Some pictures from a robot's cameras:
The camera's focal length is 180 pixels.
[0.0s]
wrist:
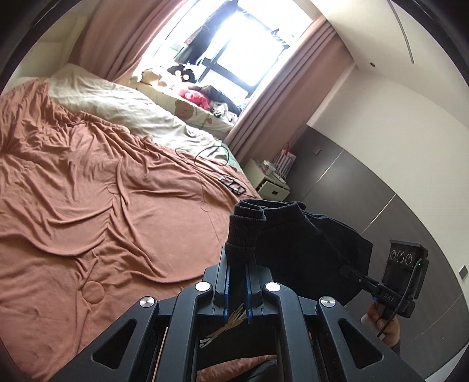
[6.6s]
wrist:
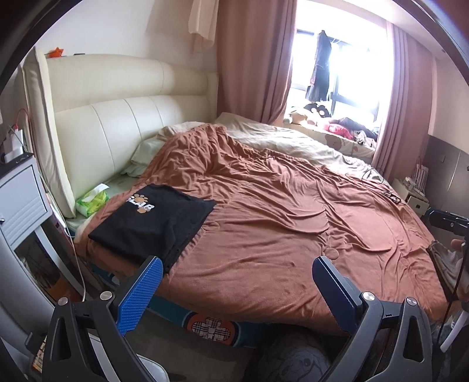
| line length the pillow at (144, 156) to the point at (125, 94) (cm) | 36.3 |
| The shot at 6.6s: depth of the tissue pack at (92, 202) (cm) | 50.0 |
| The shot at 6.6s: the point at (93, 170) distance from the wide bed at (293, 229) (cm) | 80.2 |
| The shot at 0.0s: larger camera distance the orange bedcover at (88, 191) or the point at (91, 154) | point at (91, 154) |
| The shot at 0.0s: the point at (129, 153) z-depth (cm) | 64.5 |
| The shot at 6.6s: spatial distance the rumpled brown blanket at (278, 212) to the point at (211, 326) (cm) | 44.7 |
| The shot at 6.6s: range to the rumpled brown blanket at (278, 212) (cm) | 64.3 |
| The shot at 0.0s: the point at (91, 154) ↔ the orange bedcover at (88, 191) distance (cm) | 17.8 |
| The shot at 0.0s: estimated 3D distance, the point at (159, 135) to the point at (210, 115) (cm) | 77.3 |
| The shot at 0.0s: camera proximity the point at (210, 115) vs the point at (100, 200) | point at (100, 200) |
